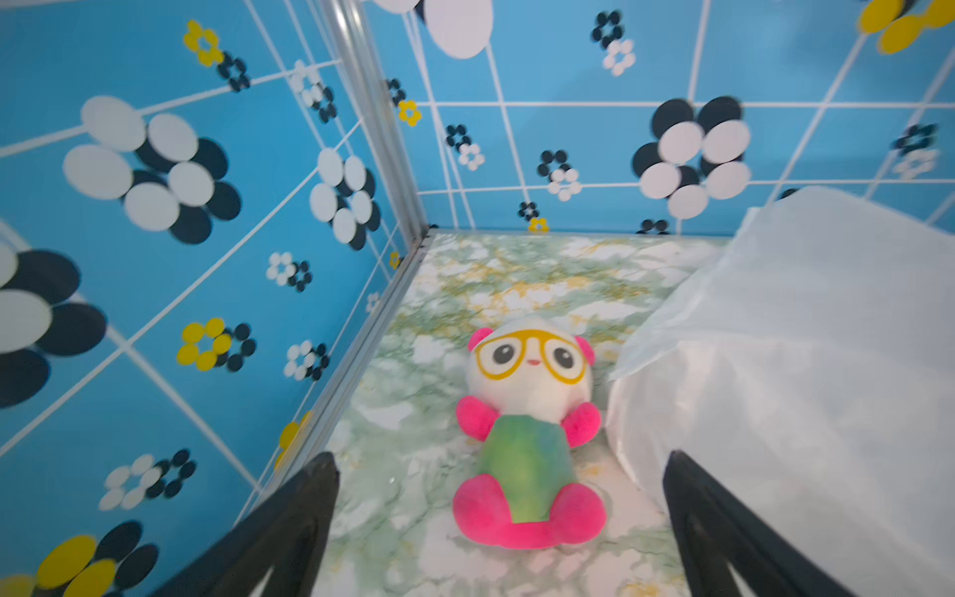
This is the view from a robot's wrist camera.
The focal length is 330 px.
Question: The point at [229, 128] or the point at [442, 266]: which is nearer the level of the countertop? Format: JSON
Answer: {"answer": "point at [442, 266]"}

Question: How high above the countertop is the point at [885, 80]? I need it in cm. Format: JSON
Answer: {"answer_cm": 18.3}

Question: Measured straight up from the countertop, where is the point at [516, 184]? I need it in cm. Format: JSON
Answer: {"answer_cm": 6.6}

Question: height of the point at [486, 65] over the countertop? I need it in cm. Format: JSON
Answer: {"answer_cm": 23.4}

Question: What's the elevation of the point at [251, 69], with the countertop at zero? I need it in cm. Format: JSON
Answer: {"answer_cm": 29.1}

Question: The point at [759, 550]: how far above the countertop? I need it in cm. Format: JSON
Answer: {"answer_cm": 26.2}

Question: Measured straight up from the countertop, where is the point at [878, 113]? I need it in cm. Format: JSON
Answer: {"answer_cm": 14.8}

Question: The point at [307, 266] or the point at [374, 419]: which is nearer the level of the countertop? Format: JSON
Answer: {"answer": "point at [374, 419]"}

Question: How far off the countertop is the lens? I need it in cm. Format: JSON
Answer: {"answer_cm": 34.3}

